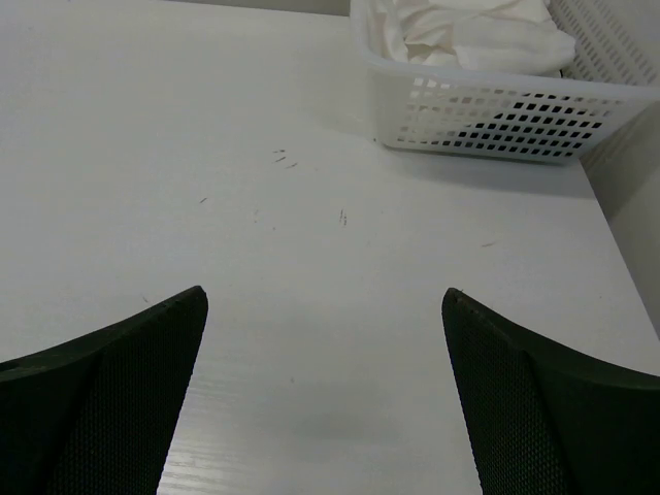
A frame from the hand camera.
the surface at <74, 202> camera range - 0.327 metres
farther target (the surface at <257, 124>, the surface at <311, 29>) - The surface at <311, 29>
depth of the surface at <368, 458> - 0.231 metres
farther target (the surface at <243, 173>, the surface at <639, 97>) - The surface at <243, 173>
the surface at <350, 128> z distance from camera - 0.404 metres
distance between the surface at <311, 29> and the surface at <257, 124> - 0.206 metres
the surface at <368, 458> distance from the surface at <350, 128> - 0.295 metres
